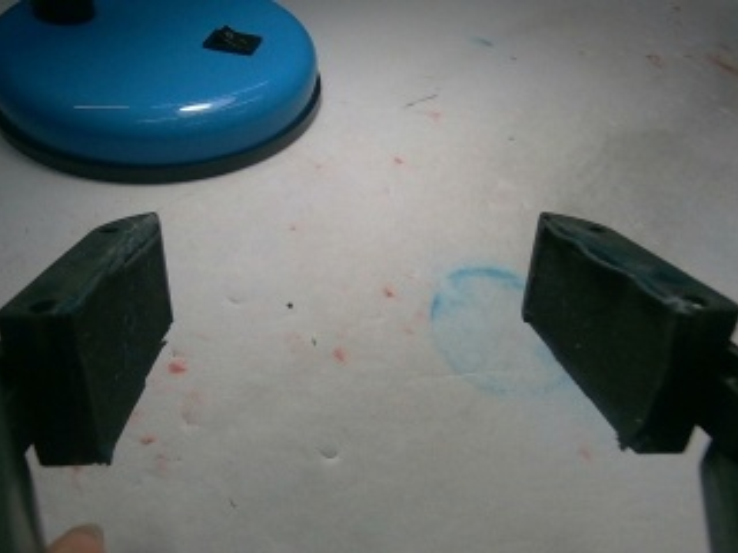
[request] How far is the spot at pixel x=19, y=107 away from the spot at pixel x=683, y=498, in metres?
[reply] Estimated: 0.240 metres.
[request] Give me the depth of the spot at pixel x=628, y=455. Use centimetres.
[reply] Close to 14.2 centimetres.
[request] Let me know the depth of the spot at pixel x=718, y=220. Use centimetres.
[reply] Its depth is about 21.9 centimetres.
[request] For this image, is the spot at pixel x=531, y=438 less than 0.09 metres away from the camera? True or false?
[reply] False.
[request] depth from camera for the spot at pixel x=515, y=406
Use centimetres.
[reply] 14.5 centimetres, roughly.
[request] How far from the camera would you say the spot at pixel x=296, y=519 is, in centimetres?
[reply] About 11.5 centimetres from the camera.
